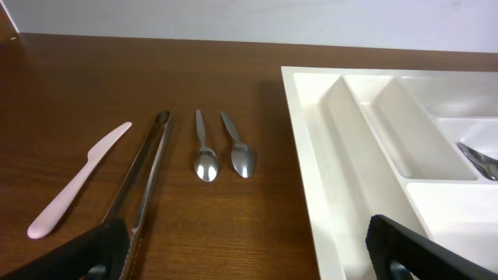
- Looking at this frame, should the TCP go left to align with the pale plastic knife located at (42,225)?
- yes
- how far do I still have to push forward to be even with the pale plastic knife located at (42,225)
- 10.5 centimetres along the approach axis.
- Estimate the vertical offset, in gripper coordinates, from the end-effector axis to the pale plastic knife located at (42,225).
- It's 10.4 centimetres down in the gripper's frame.
